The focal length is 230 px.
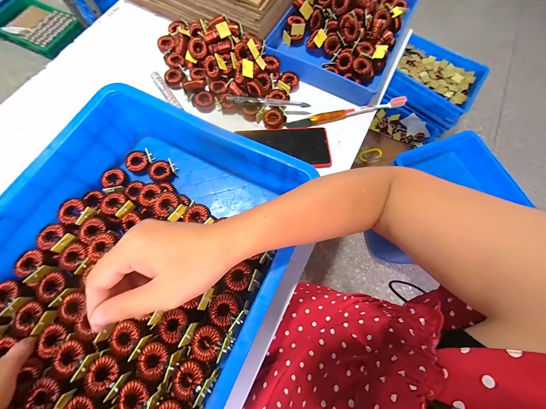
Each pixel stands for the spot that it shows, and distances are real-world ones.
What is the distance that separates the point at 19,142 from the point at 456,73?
5.033 feet

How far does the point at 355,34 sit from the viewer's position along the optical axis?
17.29 inches

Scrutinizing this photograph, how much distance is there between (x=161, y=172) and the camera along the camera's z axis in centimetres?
36.2

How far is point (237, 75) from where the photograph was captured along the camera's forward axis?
15.94 inches

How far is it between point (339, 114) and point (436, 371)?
389 millimetres

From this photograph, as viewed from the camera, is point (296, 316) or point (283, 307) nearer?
point (283, 307)

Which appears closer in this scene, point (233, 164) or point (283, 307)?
point (283, 307)

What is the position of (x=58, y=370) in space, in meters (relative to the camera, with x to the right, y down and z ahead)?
(-0.226, 0.175, 0.244)

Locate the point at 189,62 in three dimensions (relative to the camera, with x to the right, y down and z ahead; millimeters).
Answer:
(-155, -265, 431)

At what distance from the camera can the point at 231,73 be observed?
0.420m

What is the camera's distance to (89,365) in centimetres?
24.9

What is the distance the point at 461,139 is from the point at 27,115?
3.724 ft

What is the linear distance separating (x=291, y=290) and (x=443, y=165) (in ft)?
2.756

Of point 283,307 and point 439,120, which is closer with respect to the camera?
point 283,307

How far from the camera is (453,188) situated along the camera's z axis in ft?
0.714

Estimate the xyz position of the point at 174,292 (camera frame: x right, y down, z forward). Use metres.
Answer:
(-0.073, 0.065, 0.171)

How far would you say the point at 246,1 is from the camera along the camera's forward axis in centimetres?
38.4

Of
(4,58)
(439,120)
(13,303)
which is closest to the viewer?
(13,303)

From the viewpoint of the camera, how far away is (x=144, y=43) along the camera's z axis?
0.482m

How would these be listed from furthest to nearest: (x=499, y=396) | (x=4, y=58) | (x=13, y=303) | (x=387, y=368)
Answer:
(x=4, y=58), (x=13, y=303), (x=387, y=368), (x=499, y=396)

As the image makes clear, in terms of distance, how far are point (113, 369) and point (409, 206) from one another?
35.0cm

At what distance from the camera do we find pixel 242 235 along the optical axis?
0.192 meters

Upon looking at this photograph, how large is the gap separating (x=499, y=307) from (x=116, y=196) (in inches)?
16.55
